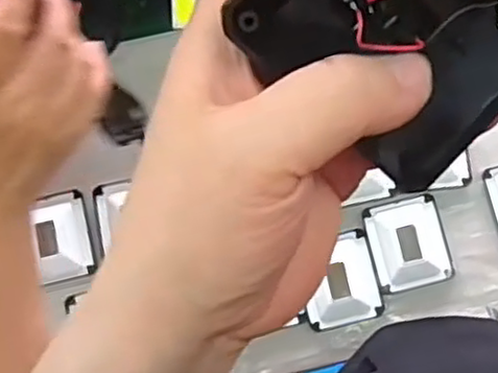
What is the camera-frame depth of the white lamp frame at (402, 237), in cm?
62.7
